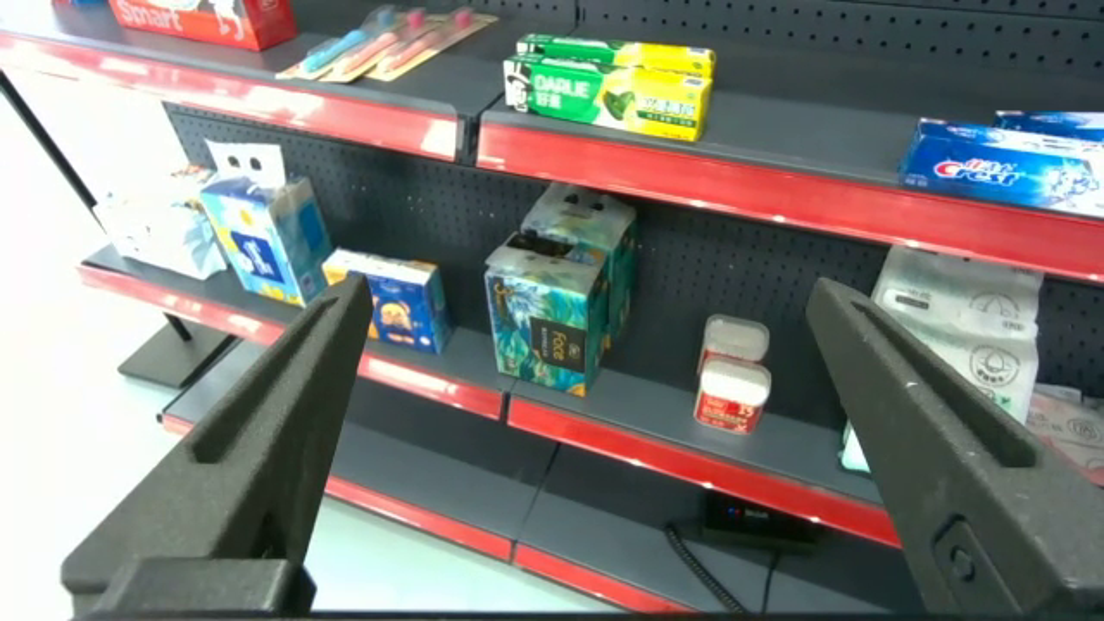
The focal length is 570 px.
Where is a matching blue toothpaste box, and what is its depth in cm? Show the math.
Pixel: (978, 163)
Endpoints: (1000, 201), (1011, 131)
Apparent span = √((1011 - 1000)² + (201 - 131)²) = 71 px
True span ≈ 4.9 cm
Distance = focal length × true span / apparent span = 570 × 4.9 / 71 = 39.3 cm
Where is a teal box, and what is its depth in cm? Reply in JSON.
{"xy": [266, 218], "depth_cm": 76.2}
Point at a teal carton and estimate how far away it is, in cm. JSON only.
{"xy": [577, 216], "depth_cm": 73.8}
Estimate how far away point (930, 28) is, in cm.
57.6
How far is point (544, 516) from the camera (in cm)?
97.7
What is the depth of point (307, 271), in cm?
83.8
